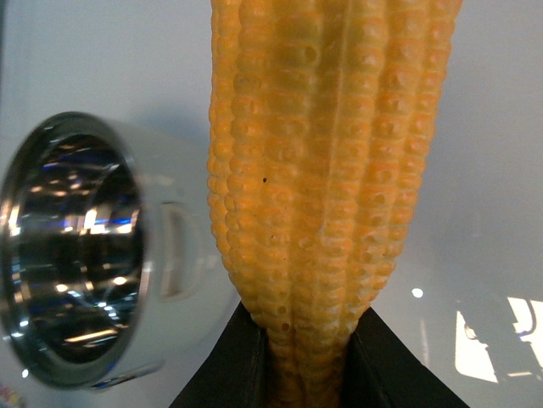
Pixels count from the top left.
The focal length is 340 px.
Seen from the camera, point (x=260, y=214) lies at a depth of 3 inches.
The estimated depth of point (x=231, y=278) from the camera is 3 inches.
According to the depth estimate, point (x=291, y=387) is 3 inches from the camera.
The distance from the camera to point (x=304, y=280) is 3 inches.
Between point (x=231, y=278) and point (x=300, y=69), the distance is 2 inches.
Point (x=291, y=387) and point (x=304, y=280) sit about 1 inch from each other.
